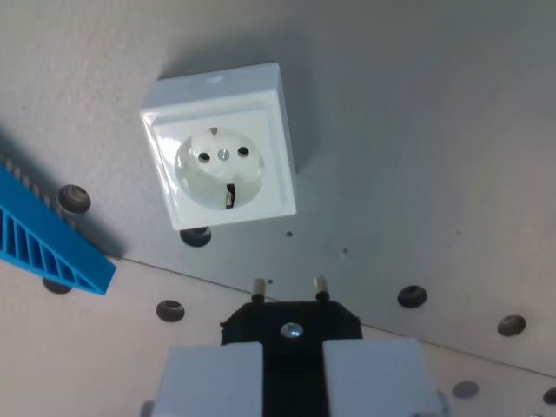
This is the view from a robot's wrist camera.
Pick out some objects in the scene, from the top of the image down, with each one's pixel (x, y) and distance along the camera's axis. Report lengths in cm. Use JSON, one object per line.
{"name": "white power socket", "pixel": [220, 142], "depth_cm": 24.5}
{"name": "blue plastic part", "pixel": [33, 238], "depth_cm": 28.2}

